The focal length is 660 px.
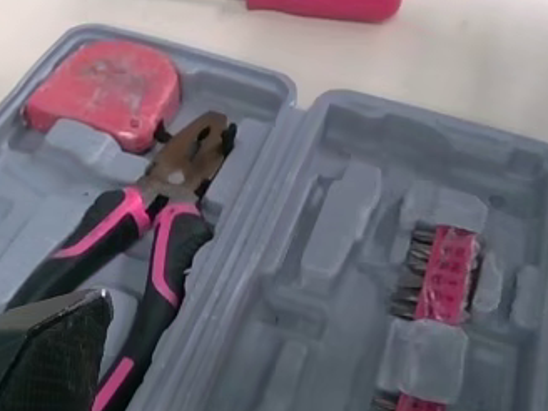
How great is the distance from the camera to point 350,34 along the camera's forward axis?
36.9 centimetres

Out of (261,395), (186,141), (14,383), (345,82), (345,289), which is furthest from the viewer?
(345,82)

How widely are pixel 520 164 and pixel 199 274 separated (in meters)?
0.153

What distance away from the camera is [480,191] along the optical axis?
283 millimetres

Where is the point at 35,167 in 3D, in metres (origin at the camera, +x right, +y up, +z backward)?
(-0.101, 0.016, -0.279)

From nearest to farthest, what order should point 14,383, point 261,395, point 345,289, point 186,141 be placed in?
point 14,383, point 261,395, point 345,289, point 186,141

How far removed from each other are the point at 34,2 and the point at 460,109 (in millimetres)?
244

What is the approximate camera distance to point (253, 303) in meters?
0.240

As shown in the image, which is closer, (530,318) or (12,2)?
(530,318)

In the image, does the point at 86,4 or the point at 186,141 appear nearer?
the point at 186,141

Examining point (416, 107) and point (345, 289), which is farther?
point (416, 107)

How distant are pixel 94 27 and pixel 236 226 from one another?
0.452 feet

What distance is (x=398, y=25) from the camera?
14.87 inches

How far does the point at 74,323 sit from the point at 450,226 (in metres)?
0.202

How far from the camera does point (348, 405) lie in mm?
219

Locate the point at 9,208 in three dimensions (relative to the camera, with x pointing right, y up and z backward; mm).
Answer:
(-108, -1, -266)

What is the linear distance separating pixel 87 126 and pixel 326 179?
0.107 m

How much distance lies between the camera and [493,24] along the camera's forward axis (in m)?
0.385

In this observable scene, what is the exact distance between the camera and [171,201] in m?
0.264

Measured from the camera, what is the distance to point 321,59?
352 millimetres

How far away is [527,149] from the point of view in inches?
11.60

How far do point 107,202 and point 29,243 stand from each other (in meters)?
0.034

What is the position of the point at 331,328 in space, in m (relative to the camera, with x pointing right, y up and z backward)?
(0.021, -0.045, -0.238)
